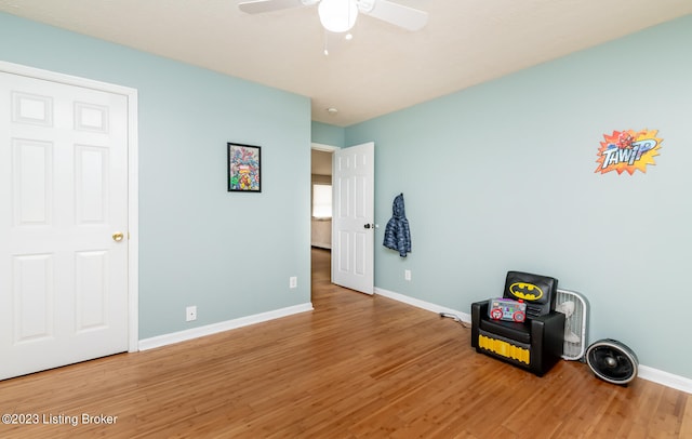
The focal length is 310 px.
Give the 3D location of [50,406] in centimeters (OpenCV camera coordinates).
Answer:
(-178, 113, 184)

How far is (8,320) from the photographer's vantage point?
2.12m

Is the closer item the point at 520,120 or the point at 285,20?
the point at 285,20

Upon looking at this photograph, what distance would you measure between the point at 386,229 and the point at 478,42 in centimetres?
232

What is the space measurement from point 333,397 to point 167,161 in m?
2.32

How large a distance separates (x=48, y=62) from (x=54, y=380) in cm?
225

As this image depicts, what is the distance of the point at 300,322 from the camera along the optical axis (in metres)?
3.21

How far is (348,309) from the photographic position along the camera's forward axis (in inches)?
143

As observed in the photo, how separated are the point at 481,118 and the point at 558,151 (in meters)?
0.82

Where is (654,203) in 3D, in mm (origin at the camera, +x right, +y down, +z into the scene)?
(2178, -111, 2156)

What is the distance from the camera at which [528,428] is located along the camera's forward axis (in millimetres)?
1688

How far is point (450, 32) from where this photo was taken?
221 cm

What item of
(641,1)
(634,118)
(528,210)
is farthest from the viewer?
(528,210)

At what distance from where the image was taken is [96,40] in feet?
7.71

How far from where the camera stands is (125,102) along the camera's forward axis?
2484mm

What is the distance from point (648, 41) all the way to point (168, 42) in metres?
3.55

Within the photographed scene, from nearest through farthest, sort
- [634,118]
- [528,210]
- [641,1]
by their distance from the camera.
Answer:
[641,1], [634,118], [528,210]

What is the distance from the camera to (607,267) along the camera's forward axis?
2361 millimetres

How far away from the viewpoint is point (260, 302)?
3.22m

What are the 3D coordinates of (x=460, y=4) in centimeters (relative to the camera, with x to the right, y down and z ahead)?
(71, -134, 191)

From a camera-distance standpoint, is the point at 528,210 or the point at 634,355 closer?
the point at 634,355

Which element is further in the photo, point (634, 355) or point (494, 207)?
point (494, 207)

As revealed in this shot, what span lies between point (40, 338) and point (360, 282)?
3.23 m
